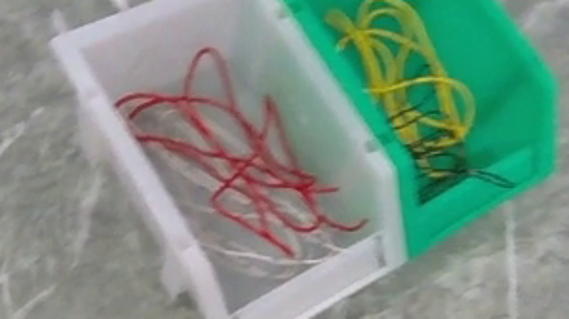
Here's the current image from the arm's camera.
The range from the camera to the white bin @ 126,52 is 43.1 centimetres.
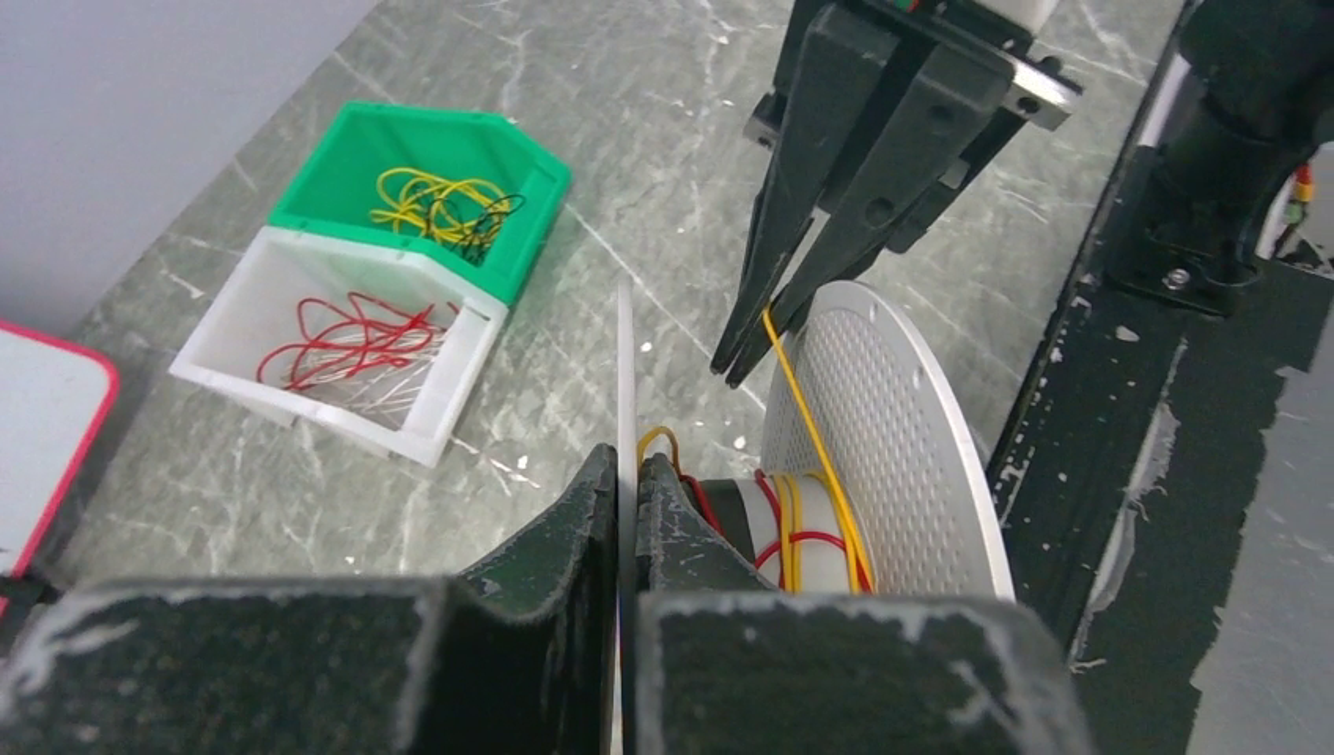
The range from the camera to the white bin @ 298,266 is 49.5 centimetres.
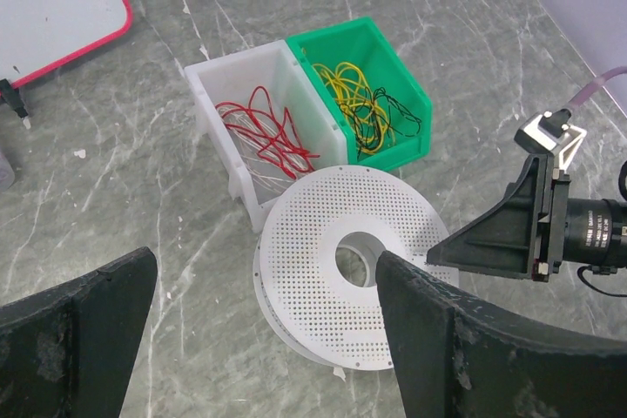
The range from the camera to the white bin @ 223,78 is 42.7 centimetres.
